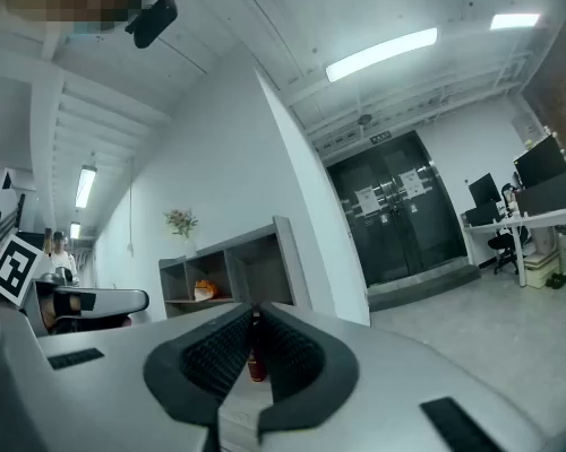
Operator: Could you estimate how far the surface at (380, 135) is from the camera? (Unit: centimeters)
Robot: Approximately 251.0 cm.
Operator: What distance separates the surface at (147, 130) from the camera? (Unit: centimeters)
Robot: Approximately 152.1 cm.
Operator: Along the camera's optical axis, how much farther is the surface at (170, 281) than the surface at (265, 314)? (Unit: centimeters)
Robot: Approximately 87.5 cm.
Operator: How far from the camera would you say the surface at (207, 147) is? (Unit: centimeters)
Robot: Approximately 101.7 cm.
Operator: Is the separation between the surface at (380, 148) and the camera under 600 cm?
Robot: Yep.
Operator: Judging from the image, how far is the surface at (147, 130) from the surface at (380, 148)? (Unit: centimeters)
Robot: Approximately 372.4 cm.
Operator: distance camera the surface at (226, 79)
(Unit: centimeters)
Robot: Approximately 102.7 cm.
